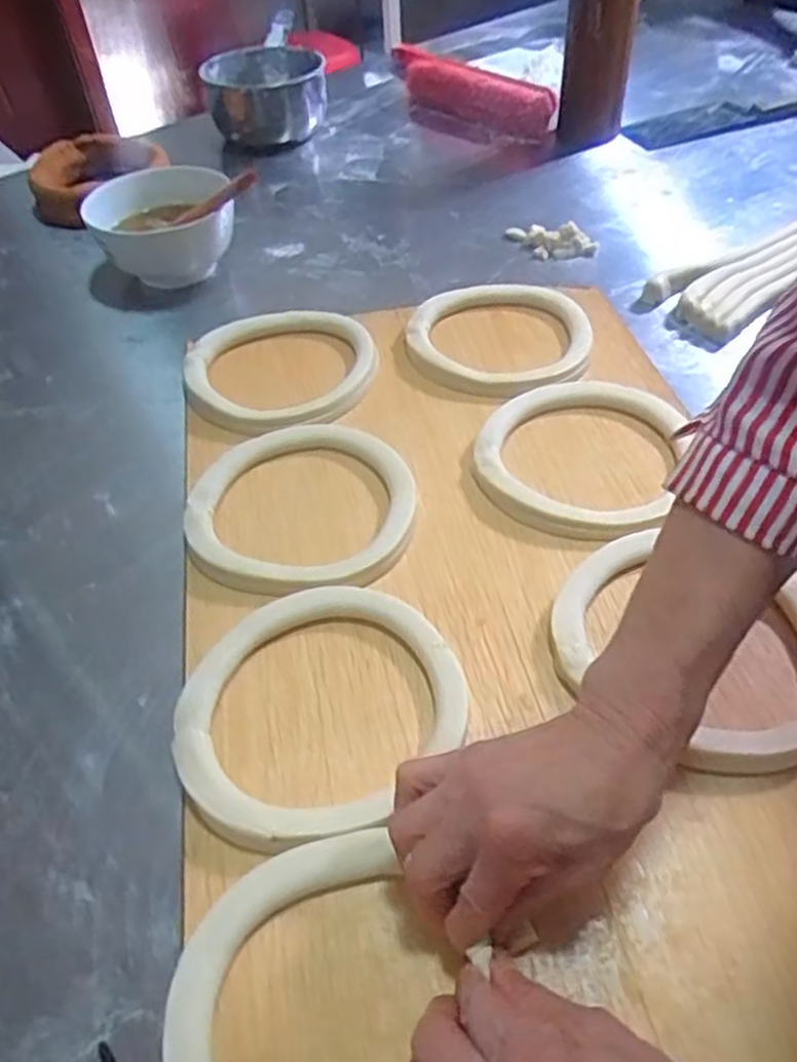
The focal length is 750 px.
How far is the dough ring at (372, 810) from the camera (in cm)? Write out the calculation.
Opposite edges: (172, 721), (469, 719)
True size: about 17.1 cm
Size in the image = sqrt((469 - 172)^2 + (721 - 719)^2) = 297 px
Depth = focal length * true size / size in the image = 750 * 17.1 / 297 = 43.2 cm
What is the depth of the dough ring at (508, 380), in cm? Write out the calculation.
Opposite edges: (404, 338), (592, 338)
True size: about 16.8 cm
Size in the image = 592 - 404 = 188 px
Depth = focal length * true size / size in the image = 750 * 16.8 / 188 = 67.0 cm
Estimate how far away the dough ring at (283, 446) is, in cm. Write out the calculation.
Opposite edges: (184, 509), (415, 509)
True size: about 16.7 cm
Size in the image = 415 - 184 = 231 px
Depth = focal length * true size / size in the image = 750 * 16.7 / 231 = 54.2 cm
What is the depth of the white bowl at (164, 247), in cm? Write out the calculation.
Opposite edges: (80, 215), (234, 215)
True size: about 15.9 cm
Size in the image = 234 - 80 = 154 px
Depth = focal length * true size / size in the image = 750 * 15.9 / 154 = 77.4 cm
